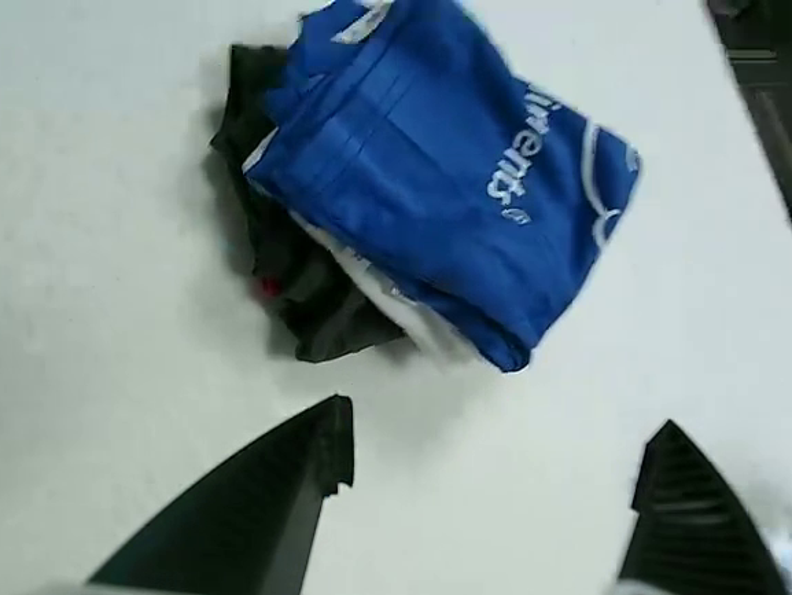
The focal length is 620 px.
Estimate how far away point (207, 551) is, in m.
0.088
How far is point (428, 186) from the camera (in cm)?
28.1
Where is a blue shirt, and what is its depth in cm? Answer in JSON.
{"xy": [450, 179], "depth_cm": 28.8}
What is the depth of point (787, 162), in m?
1.454
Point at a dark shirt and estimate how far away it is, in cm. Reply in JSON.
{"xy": [279, 263], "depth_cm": 30.1}
